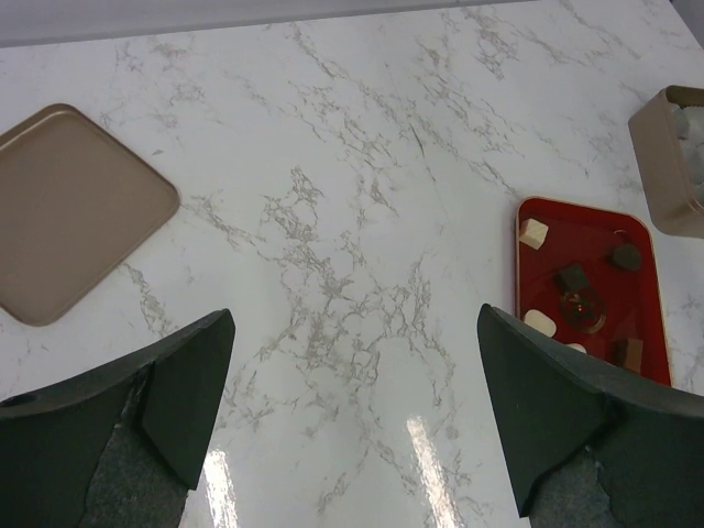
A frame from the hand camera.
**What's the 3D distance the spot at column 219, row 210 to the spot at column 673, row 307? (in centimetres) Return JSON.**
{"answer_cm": 52.1}

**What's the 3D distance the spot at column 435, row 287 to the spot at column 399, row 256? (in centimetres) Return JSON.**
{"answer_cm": 5.0}

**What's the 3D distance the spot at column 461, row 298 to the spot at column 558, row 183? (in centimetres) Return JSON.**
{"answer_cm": 20.8}

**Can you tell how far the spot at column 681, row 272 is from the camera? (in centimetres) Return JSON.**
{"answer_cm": 51.0}

